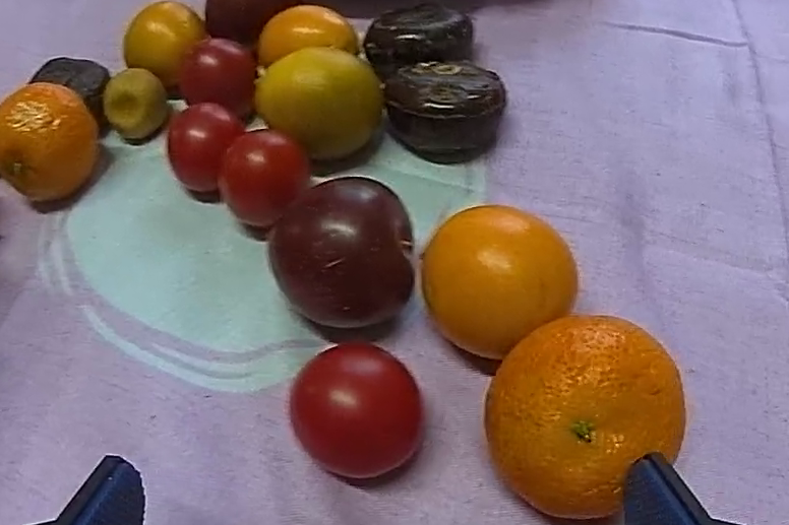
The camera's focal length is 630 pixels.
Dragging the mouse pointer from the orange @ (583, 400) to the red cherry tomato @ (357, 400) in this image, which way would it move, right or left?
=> Left
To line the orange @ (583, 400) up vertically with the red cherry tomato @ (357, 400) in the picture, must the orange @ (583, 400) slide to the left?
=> Yes
